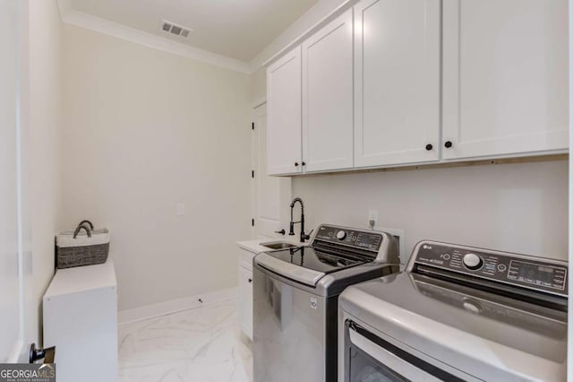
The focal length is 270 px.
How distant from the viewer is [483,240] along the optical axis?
53.3 inches

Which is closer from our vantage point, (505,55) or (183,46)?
(505,55)

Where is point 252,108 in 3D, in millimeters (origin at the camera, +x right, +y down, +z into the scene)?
(-433, -1040, 3451)

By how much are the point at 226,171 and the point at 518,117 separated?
2.81 metres

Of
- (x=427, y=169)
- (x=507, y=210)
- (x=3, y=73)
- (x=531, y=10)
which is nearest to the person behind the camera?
(x=3, y=73)

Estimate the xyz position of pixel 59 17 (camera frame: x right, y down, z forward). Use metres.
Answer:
(-1.85, -1.41, 2.24)

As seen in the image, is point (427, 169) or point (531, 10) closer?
point (531, 10)

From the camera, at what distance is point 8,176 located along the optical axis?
1.85ft

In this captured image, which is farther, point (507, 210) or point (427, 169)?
point (427, 169)

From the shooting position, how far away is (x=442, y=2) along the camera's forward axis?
3.87 feet

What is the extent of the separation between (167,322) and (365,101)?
2.66 meters

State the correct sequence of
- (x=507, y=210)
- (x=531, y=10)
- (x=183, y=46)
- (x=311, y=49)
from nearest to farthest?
(x=531, y=10) < (x=507, y=210) < (x=311, y=49) < (x=183, y=46)

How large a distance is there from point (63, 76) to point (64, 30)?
1.34ft

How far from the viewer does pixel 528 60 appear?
958 millimetres

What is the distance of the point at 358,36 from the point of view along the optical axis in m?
1.56

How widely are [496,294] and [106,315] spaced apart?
1989 mm

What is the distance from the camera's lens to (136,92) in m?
2.74

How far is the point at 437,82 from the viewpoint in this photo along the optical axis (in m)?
1.20

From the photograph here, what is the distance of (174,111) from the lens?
2951 mm

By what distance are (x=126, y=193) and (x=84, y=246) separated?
0.75 m

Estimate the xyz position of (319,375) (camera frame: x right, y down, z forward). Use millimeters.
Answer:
(142, 800, 1195)

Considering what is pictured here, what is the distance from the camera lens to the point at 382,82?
4.72 feet

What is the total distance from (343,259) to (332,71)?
1154 millimetres
